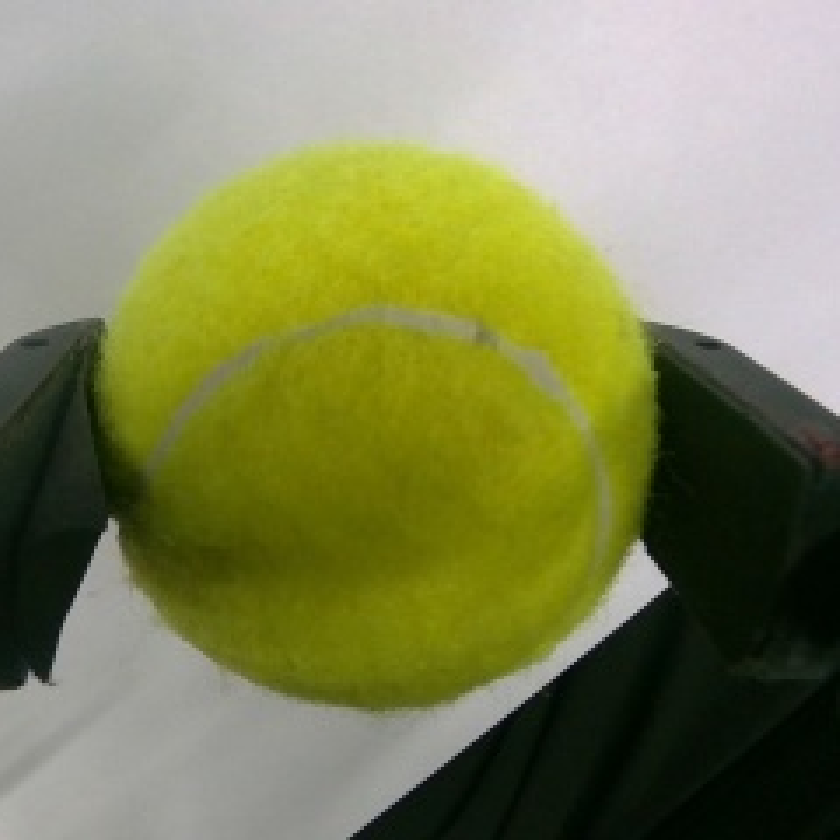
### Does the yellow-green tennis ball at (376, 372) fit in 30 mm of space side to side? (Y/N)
N

